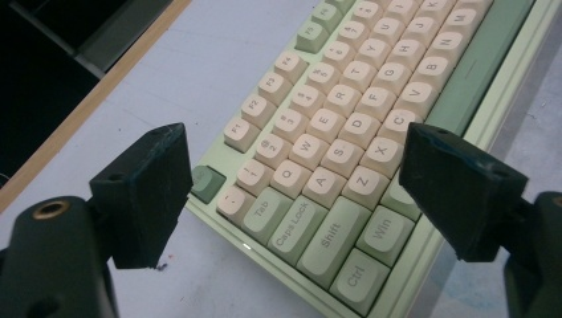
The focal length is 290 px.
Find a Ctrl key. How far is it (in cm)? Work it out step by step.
Position in the image: (362, 276)
Endpoints: (341, 271), (376, 292)
Apparent size = √((376 - 341)² + (292 - 271)²) = 41 px
Real size ≈ 1.6 cm
Distance from the camera = focal length × real size / apparent size = 290 × 1.6 / 41 = 11.3 cm
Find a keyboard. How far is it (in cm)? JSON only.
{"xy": [387, 62], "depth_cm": 17.0}
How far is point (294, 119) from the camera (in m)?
0.169
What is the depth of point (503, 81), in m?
0.145
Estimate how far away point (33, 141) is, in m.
1.372
